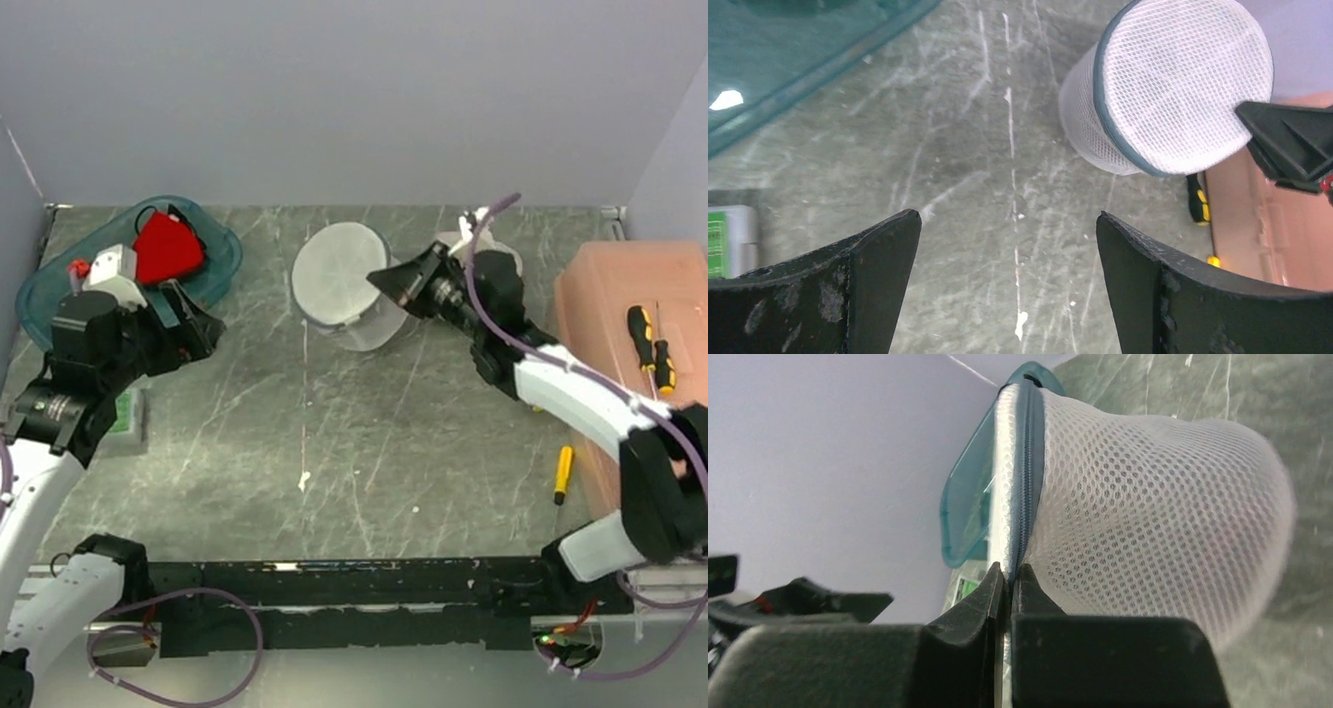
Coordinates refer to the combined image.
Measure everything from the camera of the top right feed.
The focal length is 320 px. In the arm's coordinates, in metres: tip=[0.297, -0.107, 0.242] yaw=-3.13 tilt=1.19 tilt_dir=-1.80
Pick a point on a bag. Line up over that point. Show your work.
Bag: at (1172, 82)
Where the gripper would land: (904, 237)
Gap right in the image: about 0.159 m
Gap up in the image: about 0.123 m
Image right, in the arm's axes = (cos(yaw), sin(yaw)) = (cos(-3.13), sin(-3.13)) = (-1.000, -0.012)
Image up, in the arm's axes = (-sin(yaw), cos(yaw)) = (0.012, -1.000)
Move = gap right * image right + gap up * image up = 0.159 * (-1.000, -0.012) + 0.123 * (0.012, -1.000) = (-0.158, -0.125) m
New position = tip + move = (0.297, -0.107) + (-0.158, -0.125) = (0.139, -0.232) m
Distance to move = sqrt((-0.158)^2 + (-0.125)^2) = 0.201 m
Lined up before the move (within 0.02 m)? 0.201 >= 0.02, so no
